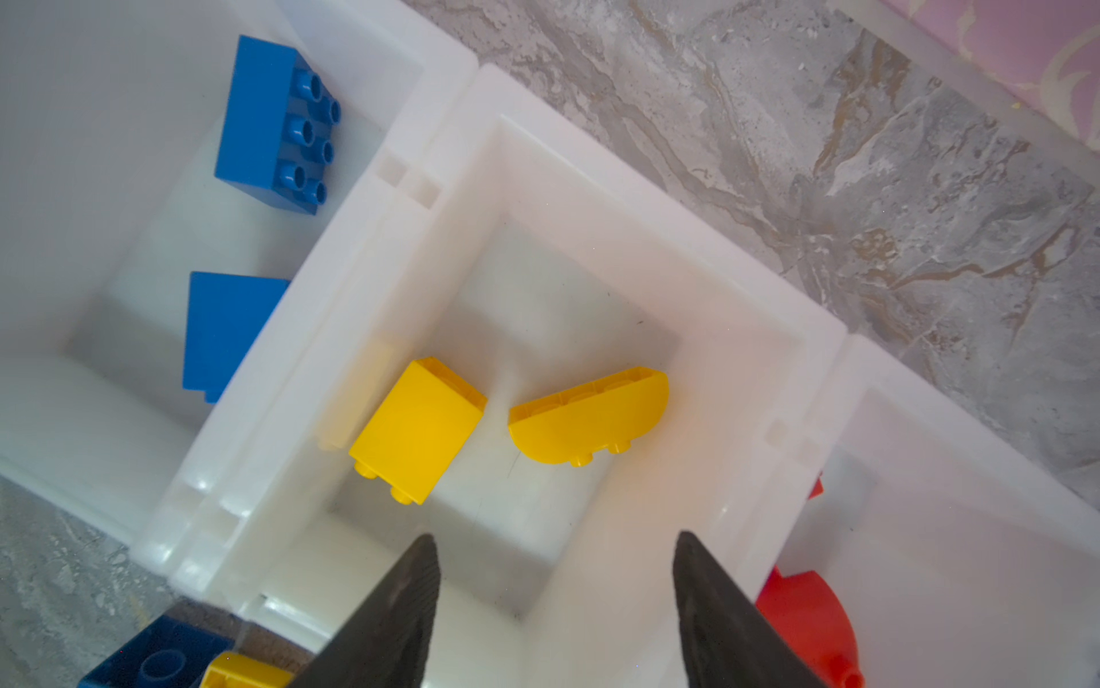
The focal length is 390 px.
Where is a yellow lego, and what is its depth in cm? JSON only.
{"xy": [418, 431], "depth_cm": 13.8}
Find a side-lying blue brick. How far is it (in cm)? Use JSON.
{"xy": [277, 151], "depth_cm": 13.5}
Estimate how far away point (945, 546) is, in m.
0.156
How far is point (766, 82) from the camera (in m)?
0.191
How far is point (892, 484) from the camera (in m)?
0.182
